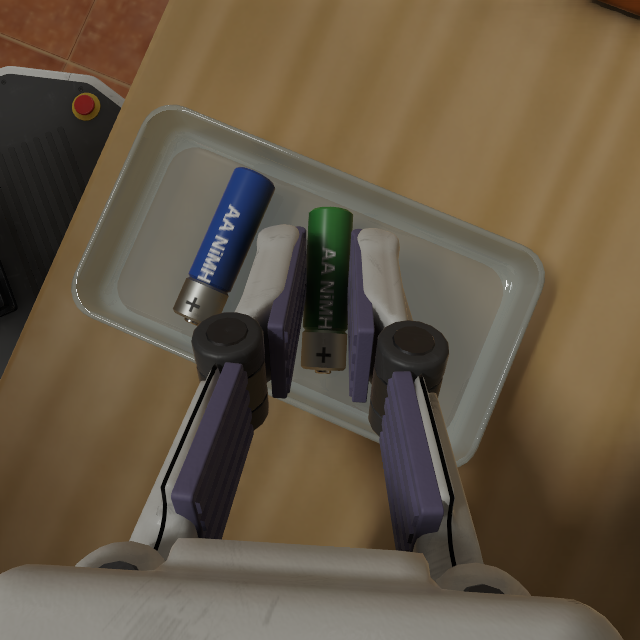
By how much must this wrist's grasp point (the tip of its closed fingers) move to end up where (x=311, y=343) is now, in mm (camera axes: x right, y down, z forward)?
(-4, 15, 10)

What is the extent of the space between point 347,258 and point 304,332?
0.026m

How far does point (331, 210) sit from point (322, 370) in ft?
0.157

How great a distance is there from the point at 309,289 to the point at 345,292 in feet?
0.036

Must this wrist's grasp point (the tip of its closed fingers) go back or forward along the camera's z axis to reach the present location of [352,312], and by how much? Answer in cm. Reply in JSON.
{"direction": "back", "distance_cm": 1.9}

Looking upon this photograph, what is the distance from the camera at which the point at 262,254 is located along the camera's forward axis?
129 mm

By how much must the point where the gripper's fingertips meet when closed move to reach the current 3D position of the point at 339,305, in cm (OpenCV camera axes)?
(0.4, 0.3, 1.1)

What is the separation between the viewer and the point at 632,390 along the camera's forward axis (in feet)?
0.523

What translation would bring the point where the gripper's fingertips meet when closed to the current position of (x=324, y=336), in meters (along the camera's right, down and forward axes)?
(0.000, 0.012, 0.009)

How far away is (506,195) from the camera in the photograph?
164 mm

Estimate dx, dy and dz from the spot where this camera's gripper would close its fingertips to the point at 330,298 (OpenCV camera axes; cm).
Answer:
(0.2, 0.1, 1.0)

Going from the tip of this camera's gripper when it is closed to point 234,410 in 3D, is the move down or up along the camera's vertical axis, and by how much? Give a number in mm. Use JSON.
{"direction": "down", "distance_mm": 24}

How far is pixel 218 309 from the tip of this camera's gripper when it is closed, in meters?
0.036

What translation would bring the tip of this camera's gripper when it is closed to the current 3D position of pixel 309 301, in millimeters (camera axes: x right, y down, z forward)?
(-5, 2, 12)

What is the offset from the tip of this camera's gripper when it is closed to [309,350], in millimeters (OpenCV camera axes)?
(-5, 17, 11)

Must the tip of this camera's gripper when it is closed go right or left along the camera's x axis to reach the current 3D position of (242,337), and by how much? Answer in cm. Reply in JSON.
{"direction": "left", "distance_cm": 1.7}

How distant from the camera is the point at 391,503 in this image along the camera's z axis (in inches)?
3.77

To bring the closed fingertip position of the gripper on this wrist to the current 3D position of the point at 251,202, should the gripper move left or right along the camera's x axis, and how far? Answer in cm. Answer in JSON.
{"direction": "left", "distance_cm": 2.2}

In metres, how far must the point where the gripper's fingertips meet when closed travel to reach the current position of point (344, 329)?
0.018

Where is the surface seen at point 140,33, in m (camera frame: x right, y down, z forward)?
(-0.395, -0.631, 1.091)
